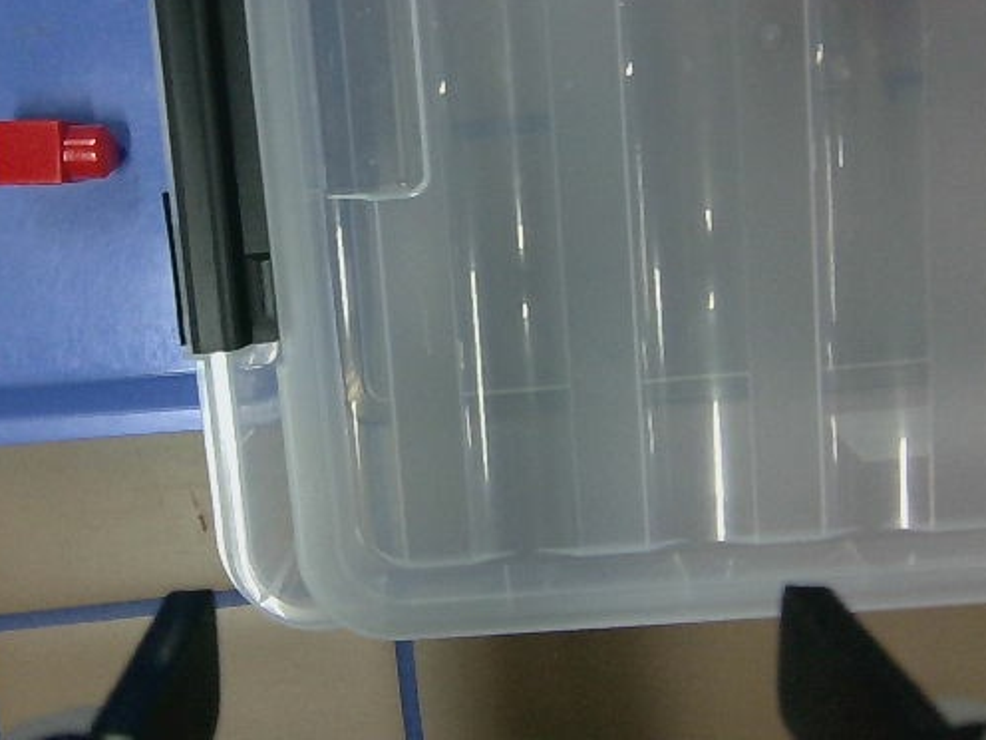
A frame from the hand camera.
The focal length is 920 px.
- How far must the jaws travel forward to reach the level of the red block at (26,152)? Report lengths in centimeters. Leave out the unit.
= 29.8
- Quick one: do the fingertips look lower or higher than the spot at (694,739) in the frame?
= higher
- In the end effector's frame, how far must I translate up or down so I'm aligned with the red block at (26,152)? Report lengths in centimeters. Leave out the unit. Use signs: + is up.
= 8.2
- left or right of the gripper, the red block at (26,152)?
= left
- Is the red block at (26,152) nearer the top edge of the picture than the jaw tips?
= yes
